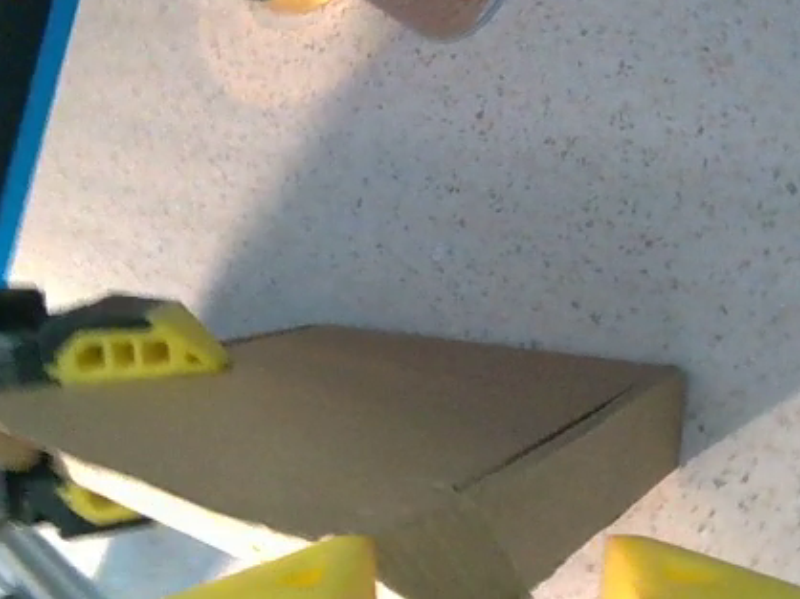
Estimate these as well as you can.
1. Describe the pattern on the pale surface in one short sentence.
It is covered in small, scattered brown and grey specks.
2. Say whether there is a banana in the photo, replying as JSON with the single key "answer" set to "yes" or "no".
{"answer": "no"}
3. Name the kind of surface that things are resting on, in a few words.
A pale, speckled surface
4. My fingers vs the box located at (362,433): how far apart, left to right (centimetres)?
left: 3.6
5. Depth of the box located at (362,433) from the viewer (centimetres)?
22.4
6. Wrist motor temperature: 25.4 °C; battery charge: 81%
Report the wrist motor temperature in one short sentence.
The wrist motor temperature is 25.4 °C.
